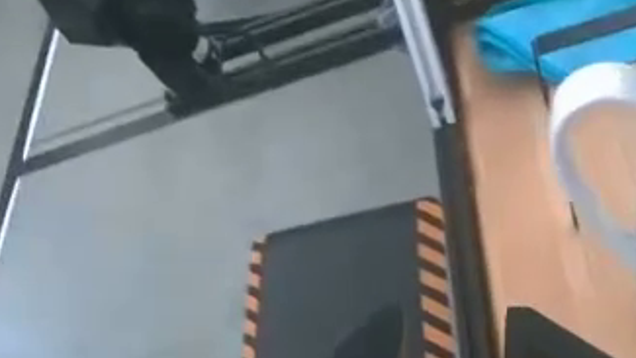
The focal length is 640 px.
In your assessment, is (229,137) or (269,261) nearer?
(269,261)

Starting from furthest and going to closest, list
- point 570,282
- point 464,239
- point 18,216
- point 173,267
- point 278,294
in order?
point 18,216
point 173,267
point 278,294
point 464,239
point 570,282

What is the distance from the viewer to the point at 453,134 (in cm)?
51.1

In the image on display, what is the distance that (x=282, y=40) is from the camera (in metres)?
0.634

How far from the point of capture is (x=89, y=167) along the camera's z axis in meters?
2.040

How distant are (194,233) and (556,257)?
53.86 inches

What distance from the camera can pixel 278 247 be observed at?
155.9 centimetres

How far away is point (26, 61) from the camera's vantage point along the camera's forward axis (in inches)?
97.26

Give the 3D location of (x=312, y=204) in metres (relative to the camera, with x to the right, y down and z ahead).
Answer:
(-0.010, 0.064, 1.570)

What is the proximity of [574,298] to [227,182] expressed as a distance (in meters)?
1.404

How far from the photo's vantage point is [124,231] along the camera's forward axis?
71.55 inches

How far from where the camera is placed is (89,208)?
6.354ft

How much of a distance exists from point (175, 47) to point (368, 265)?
89.4 centimetres

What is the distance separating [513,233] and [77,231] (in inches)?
66.29

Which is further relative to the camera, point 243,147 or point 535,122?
point 243,147

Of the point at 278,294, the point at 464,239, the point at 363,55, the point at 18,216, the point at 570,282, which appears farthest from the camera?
the point at 18,216

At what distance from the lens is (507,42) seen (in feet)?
1.612

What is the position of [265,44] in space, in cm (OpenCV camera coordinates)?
(-4.8, -12.8, 63.7)

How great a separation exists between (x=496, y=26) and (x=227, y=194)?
4.194 ft

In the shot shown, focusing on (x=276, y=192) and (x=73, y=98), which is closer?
(x=276, y=192)

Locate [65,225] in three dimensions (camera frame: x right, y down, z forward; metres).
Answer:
(-0.723, 0.141, 1.939)

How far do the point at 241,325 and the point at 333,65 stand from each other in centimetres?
97.3

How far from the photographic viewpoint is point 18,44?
8.411ft
